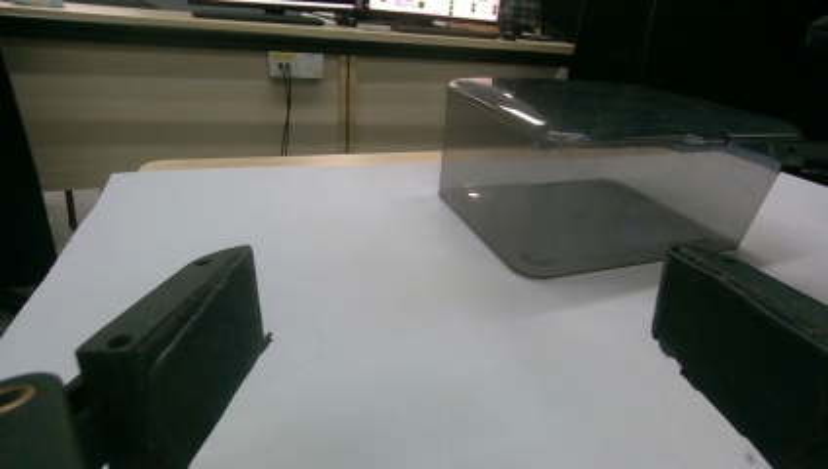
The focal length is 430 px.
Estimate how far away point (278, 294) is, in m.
0.256
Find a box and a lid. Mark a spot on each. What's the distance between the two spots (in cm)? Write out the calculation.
Box: at (598, 170), depth ≈ 25.8 cm
Lid: at (577, 112), depth ≈ 28.9 cm
Difference in the image plane ≈ 4.5 cm
Depth difference = 28.9 - 25.8 = 3.1 cm
Distance = √(difference in the image plane² + depth difference²) = √(4.5² + 3.1²) = 5.5 cm
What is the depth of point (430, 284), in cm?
27.6
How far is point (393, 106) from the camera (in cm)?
158.7
